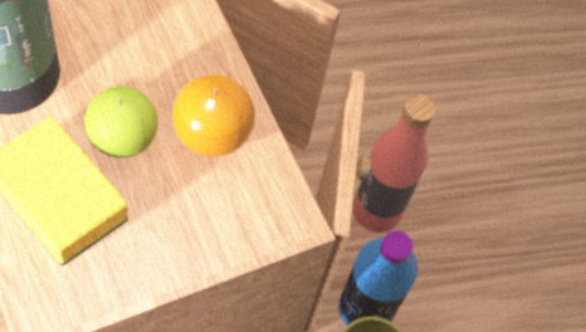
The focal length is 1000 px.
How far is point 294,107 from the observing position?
3.723 ft

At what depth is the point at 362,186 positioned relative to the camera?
111.2 centimetres

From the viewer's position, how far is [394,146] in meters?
1.021

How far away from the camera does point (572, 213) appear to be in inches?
47.35

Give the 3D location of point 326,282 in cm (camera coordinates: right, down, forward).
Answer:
(3.2, 11.2, 96.0)

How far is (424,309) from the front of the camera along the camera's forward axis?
112.3cm

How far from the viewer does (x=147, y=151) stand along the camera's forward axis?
0.881 meters

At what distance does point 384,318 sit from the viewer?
105.9 cm

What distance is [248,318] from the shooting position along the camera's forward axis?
0.951 metres

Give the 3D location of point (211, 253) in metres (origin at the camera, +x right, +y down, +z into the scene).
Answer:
(-0.068, 0.074, 0.842)

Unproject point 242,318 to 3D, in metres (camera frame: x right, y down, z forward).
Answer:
(-0.048, 0.145, 0.942)

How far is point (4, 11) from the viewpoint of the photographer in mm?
761
